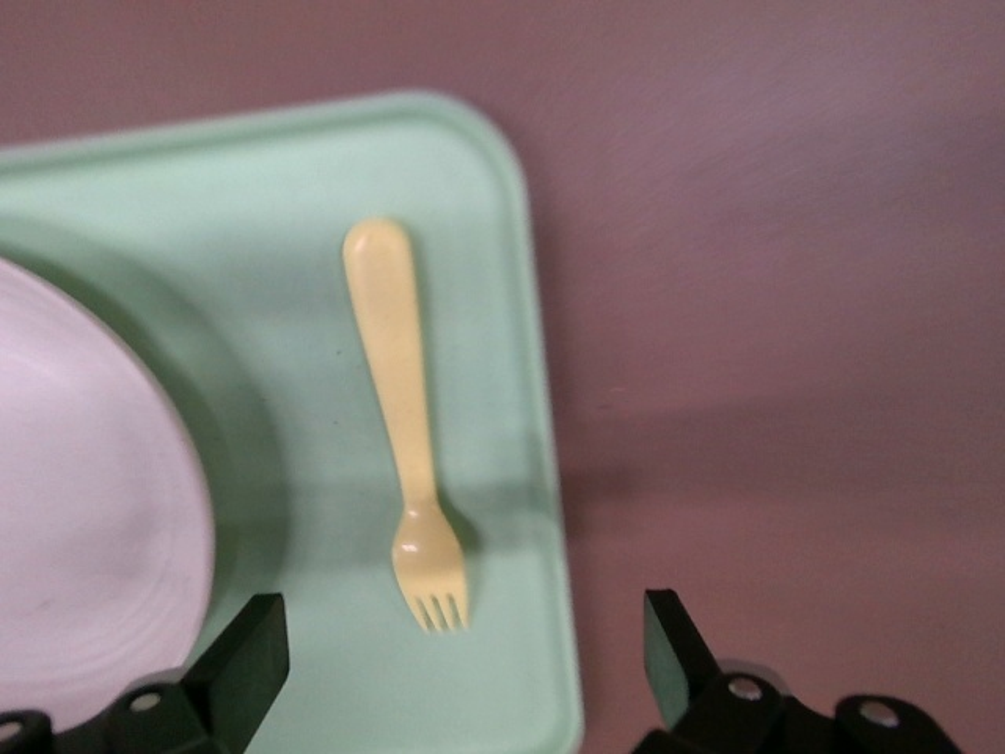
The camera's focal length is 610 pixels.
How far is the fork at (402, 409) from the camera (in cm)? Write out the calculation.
Actual size ≈ 16.0 cm
Edges: (370, 218), (440, 630)
Size in the image = sqrt((440 - 370)^2 + (630 - 218)^2) = 418 px
Depth = focal length * actual size / size in the image = 610 * 16.0 / 418 = 23.3 cm
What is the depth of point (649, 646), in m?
0.144
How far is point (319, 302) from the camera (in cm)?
21.1
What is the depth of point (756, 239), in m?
0.208
